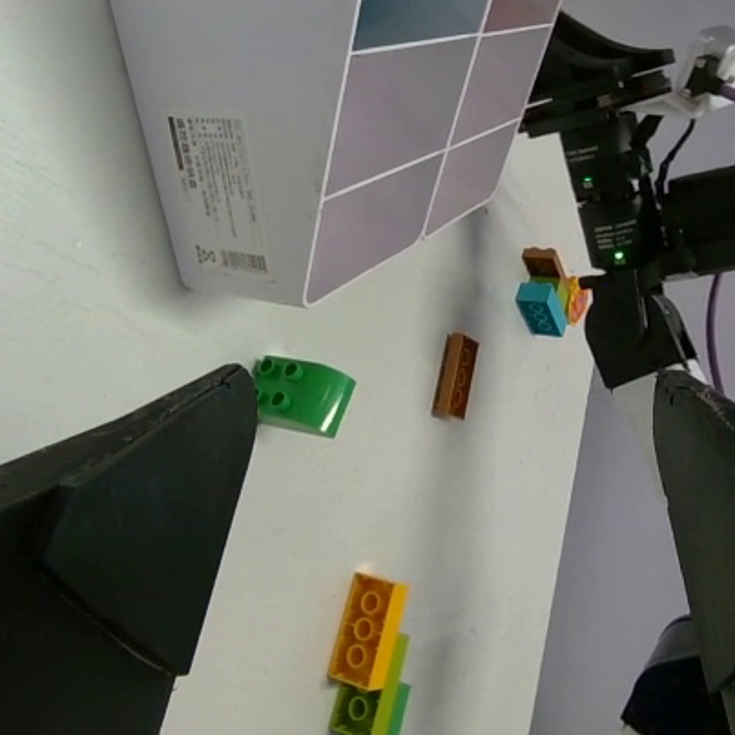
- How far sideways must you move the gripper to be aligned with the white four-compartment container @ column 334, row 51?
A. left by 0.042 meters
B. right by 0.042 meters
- A.
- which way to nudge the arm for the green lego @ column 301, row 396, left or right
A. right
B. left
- B.
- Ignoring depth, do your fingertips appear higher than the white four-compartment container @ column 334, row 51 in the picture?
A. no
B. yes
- A.
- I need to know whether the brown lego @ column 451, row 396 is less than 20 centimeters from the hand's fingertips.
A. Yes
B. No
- B.
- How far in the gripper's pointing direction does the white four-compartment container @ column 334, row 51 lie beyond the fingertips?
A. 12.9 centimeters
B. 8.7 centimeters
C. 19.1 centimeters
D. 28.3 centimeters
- A.
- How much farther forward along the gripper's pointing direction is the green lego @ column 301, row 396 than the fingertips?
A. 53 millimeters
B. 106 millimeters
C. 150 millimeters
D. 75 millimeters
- B.
